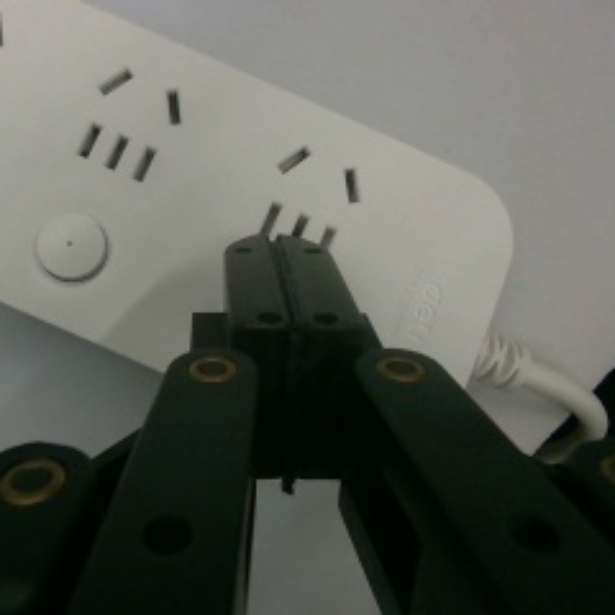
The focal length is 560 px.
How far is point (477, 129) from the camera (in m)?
0.16
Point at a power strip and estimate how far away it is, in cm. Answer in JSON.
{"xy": [11, 139], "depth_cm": 11.9}
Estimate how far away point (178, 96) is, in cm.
12.2
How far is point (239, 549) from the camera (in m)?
0.05
